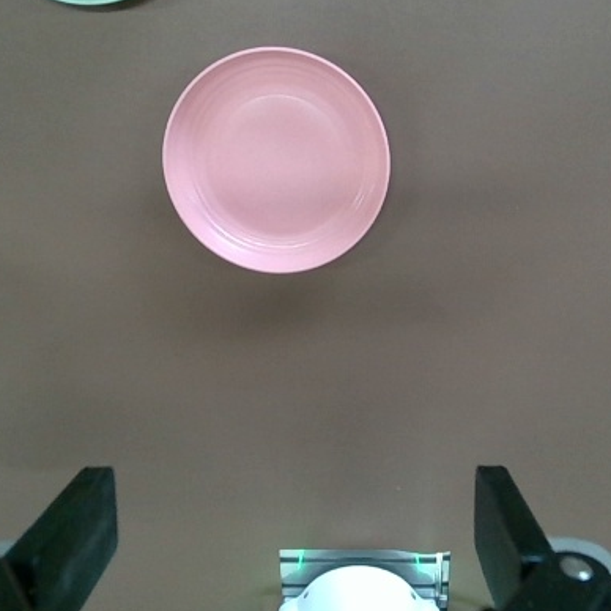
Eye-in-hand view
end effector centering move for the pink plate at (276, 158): Left: 4.4 centimetres and up: 11.0 centimetres.
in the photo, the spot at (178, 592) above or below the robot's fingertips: Below.
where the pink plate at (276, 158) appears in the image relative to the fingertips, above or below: Above.
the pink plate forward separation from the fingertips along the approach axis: 40.1 centimetres.
